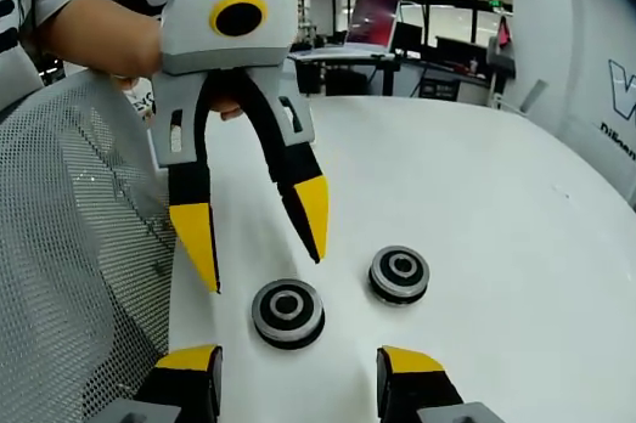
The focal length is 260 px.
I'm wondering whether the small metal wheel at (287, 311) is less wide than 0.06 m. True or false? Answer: True
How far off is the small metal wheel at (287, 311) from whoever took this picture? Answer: Roughly 141 mm
